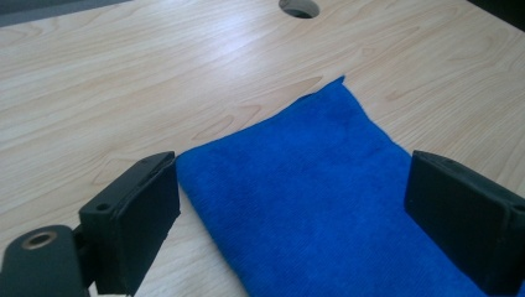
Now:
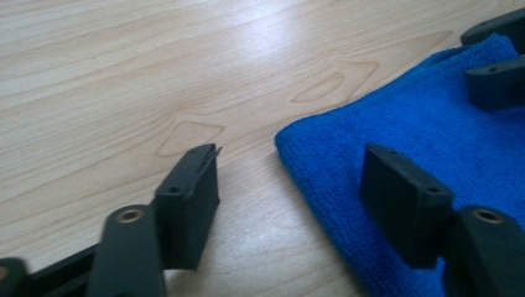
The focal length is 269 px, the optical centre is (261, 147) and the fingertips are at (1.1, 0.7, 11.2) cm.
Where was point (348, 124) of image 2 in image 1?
[223, 150]
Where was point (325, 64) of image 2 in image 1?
[221, 109]
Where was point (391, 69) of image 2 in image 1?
[270, 110]
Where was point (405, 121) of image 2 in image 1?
[269, 147]
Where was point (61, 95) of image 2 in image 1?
[21, 146]
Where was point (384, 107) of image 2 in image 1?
[254, 137]
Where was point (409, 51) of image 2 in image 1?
[286, 94]
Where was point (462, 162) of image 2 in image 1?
[302, 175]
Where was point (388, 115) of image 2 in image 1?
[257, 143]
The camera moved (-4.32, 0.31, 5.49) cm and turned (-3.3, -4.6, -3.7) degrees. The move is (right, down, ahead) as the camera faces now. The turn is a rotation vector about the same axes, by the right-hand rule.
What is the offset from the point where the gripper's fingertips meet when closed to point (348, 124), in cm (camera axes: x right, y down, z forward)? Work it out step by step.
In image 1: (223, 150)
Lens distortion: small
With the camera's turn undone = (223, 150) rotated by (3.3, 4.6, 3.7) degrees = (245, 133)
Disparity in x = 245 - 348 = -103 px
Pixels from centre = 245 - 261 = -16 px
Depth = (focal length * move right - pixels from centre * move ahead) / disparity = (269 * (-4.32) - (-16) * 5.49) / (-103) = (-1162.08 - (-87.84)) / (-103) = -1074.24 / (-103) = 10.4 cm
Right of the camera = (x - centre x) * depth / focal length = (348 - 261) * 10.4 / 269 = 3.4 cm
Down from the camera = (y - centre y) * depth / focal length = (124 - 147) * 10.4 / 269 = -0.9 cm
From the fingertips = (right, down, depth) - fingertips = (3.4, -0.9, 10.4) - (1.1, 0.7, 11.2) = (2.3, -1.6, -0.8) cm
Between the fingers? maybe
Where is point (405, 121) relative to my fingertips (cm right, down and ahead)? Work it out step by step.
In image 1: (269, 147)
Lens distortion: small
With the camera's turn undone = (269, 147) rotated by (3.3, 4.6, 3.7) degrees = (291, 133)
Disparity in x = 291 - 405 = -114 px
Pixels from centre = 291 - 261 = 30 px
Depth = (focal length * move right - pixels from centre * move ahead) / disparity = (269 * (-4.32) - 30 * 5.49) / (-114) = (-1162.08 - 164.7) / (-114) = -1326.78 / (-114) = 11.6 cm
Right of the camera = (x - centre x) * depth / focal length = (405 - 261) * 11.6 / 269 = 6.2 cm
Down from the camera = (y - centre y) * depth / focal length = (121 - 147) * 11.6 / 269 = -1.1 cm
From the fingertips = (right, down, depth) - fingertips = (6.2, -1.1, 11.6) - (1.1, 0.7, 11.2) = (5.1, -1.8, 0.4) cm
Between the fingers? no
